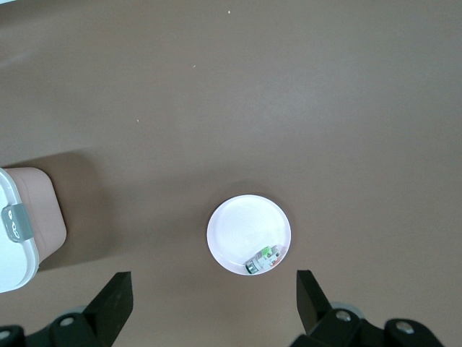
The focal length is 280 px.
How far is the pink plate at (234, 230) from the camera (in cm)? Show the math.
Real size ≈ 18.7 cm
Edge pixels: (206, 234), (291, 234)
Size in the image = 291 - 206 = 85 px
Distance = focal length · real size / size in the image = 280 · 18.7 / 85 = 61.6 cm
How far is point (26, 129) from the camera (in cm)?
61.4
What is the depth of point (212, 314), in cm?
66.3
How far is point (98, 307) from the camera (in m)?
0.114
